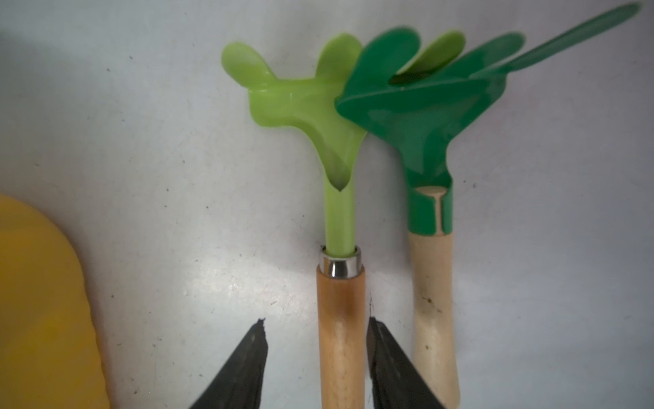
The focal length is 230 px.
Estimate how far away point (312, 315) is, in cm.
12.6
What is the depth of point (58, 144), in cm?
10.6
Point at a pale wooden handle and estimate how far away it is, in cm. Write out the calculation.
Position in the image: (434, 358)
Opposite edges: (414, 320), (452, 318)
Span in the image = √((452 - 414)² + (320 - 318)²) = 38 px
Actual span ≈ 1.7 cm
Depth = focal length · actual span / span in the image = 230 · 1.7 / 38 = 10.3 cm
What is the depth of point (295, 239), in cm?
11.6
